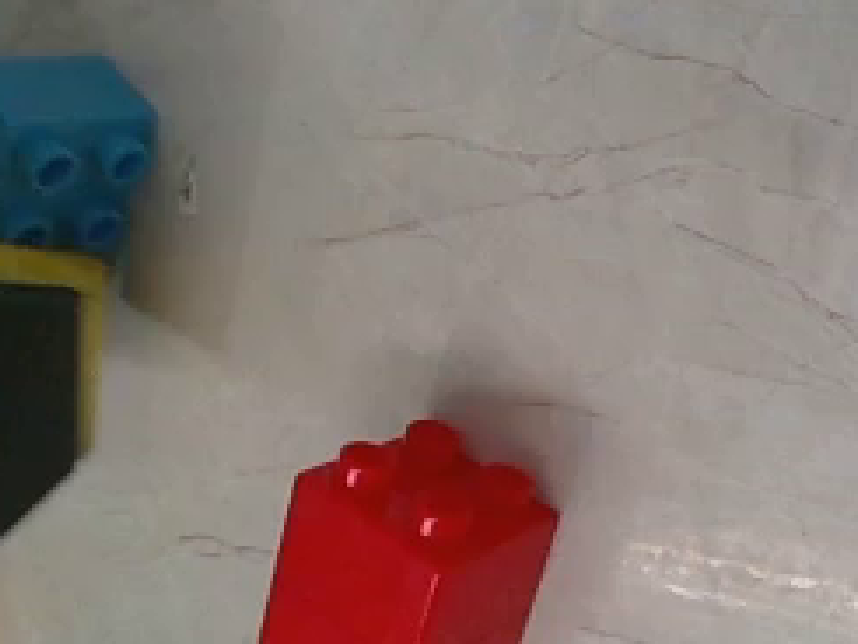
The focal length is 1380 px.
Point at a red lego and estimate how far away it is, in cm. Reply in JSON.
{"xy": [411, 554], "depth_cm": 20.6}
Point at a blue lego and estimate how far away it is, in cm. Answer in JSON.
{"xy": [40, 152], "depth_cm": 24.1}
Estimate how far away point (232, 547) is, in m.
0.276
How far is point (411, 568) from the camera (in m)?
0.207
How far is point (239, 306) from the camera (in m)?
0.261
